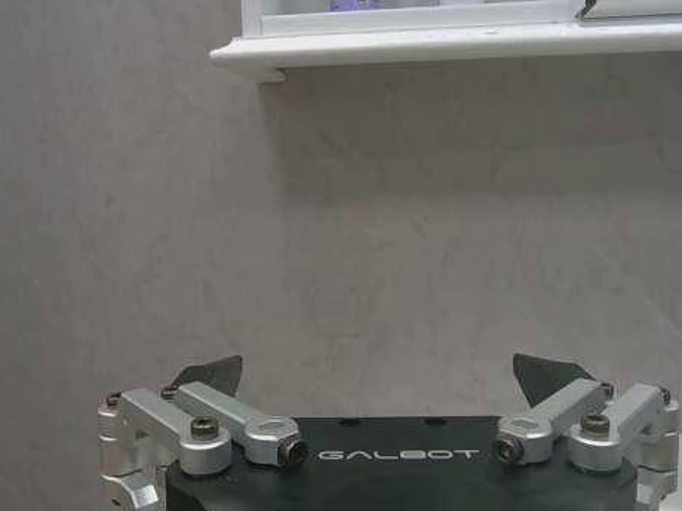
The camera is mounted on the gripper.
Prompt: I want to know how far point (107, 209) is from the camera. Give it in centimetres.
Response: Roughly 64.0 cm.

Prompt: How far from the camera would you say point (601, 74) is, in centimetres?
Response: 53.3 cm, roughly.

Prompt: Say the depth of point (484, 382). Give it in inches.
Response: It's about 23.7 in away.

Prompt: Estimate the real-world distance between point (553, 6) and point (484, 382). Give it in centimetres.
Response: 36.2 cm or so.

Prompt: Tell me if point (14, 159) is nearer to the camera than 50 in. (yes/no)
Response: Yes

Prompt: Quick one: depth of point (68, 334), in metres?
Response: 0.674 m from the camera.

